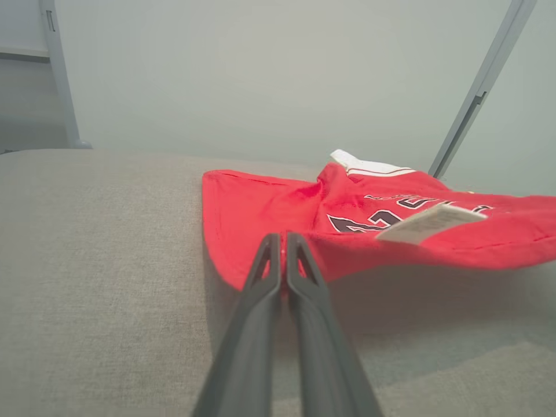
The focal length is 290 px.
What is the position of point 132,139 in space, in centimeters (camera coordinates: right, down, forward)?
(-34.2, -16.1, 67.4)

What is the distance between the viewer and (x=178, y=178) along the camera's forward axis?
35.6 centimetres

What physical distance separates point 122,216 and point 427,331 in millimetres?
292

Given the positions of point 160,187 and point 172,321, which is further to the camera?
point 160,187

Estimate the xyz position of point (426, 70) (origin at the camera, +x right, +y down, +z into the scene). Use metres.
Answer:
(0.355, -0.329, 0.658)

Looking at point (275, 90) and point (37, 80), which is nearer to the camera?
point (275, 90)

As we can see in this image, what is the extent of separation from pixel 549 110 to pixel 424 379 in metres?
0.97

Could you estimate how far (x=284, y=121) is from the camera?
0.69m

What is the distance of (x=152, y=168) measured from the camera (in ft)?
1.22

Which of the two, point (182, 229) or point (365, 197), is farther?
point (365, 197)

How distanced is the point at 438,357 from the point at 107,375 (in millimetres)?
227

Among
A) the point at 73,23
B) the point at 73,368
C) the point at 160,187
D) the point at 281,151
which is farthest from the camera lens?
the point at 281,151

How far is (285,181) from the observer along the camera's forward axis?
37.0 centimetres

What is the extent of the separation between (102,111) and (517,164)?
1.18 metres

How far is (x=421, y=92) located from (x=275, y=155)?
1.304ft

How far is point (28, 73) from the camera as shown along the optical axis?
1.76 m

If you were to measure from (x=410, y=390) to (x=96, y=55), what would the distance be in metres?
0.72

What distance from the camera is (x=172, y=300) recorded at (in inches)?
8.45

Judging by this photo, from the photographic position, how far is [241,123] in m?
0.68

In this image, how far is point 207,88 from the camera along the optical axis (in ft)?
2.04

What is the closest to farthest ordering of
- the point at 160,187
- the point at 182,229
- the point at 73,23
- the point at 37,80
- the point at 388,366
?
the point at 388,366 < the point at 182,229 < the point at 160,187 < the point at 73,23 < the point at 37,80

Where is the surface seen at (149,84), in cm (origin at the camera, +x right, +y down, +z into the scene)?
(-27.3, -26.3, 60.6)

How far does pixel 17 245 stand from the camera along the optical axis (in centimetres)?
23.7
